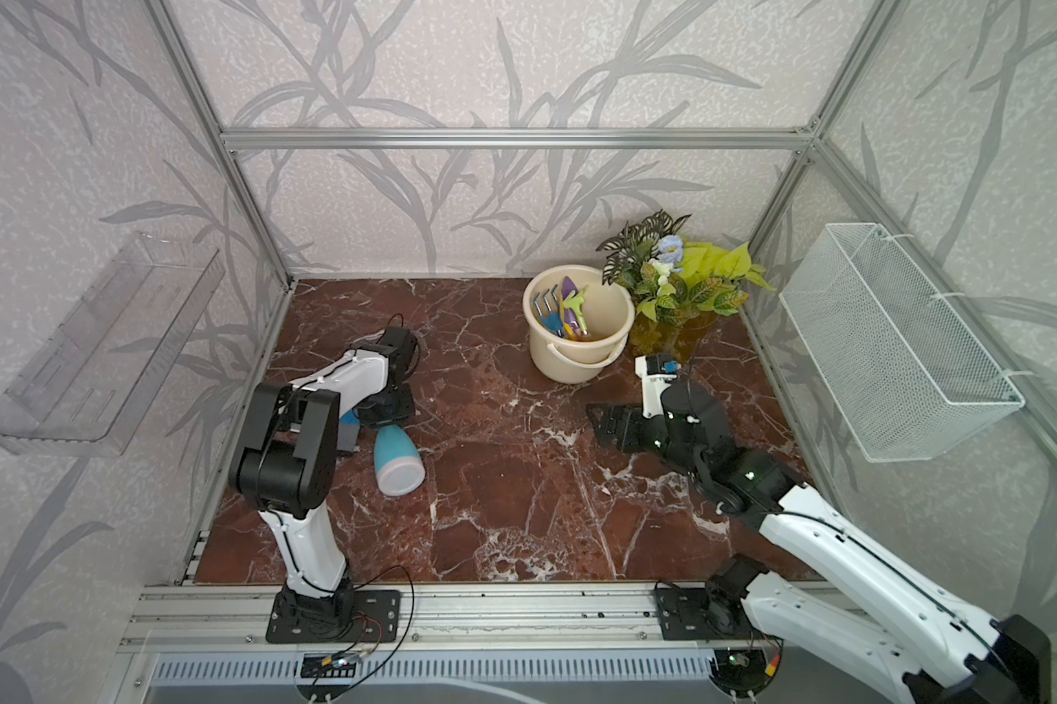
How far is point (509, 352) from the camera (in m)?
1.075
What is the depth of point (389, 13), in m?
0.813
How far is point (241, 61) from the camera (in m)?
0.864
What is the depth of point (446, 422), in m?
0.973
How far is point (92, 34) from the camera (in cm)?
68.6
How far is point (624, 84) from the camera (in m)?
0.909
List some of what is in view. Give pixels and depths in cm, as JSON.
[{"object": "purple trowel pink handle", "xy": [568, 287], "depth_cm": 101.4}, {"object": "blue fork yellow handle", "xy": [551, 319], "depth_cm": 100.7}, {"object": "cream plastic bucket", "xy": [579, 318], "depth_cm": 101.2}, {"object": "white wire mesh basket", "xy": [911, 385], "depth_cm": 62.1}, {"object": "potted green plant", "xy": [674, 282], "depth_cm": 91.6}]
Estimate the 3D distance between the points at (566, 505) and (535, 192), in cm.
66.8
